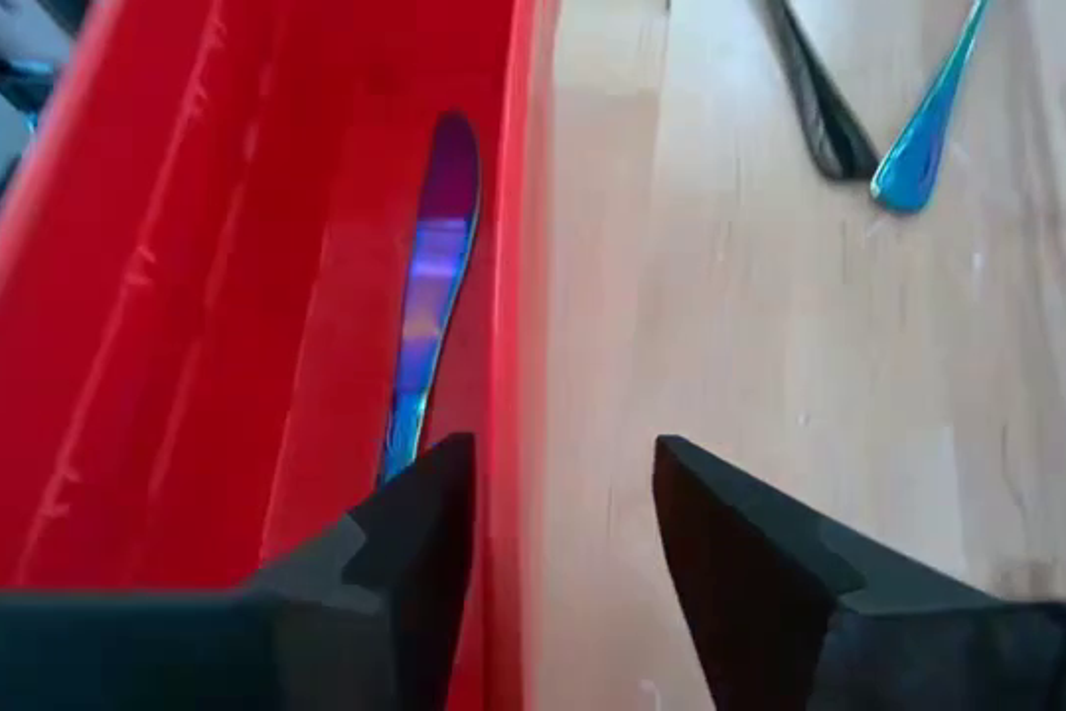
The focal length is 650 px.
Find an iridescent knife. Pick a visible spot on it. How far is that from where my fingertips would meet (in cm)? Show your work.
Where the fingertips would meet: pixel (570, 460), depth ~ 10.9 cm
Iridescent knife: pixel (453, 180), depth ~ 21.7 cm
Forward = object depth - fingertip depth = 21.7 - 10.9 = 10.8 cm
Right of the fingertips ~ -2.9 cm
Down from the fingertips ~ -7.6 cm
Straight-line distance = sqrt(forward**2 + right**2 + down**2) = sqrt(10.8**2 + (-2.9)**2 + (-7.6)**2) = 13.5 cm
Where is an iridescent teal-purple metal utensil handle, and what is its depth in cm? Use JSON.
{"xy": [903, 180], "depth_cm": 20.6}
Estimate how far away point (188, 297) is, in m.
0.155
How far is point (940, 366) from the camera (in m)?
0.181
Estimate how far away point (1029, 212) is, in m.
0.197
